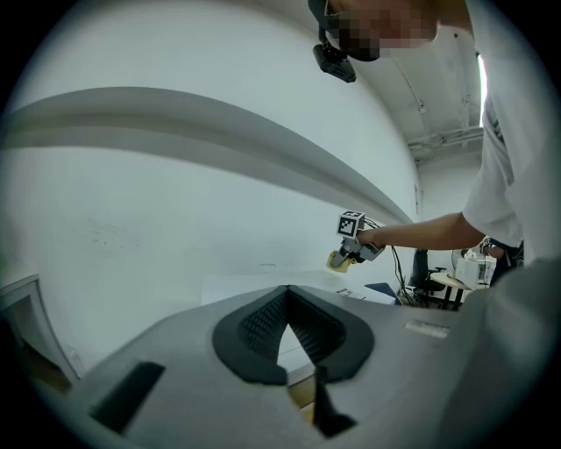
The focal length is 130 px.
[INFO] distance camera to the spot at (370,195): 94cm
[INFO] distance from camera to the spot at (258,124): 42cm
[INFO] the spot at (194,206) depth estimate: 41cm
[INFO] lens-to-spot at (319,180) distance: 70cm
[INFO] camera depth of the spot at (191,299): 39cm
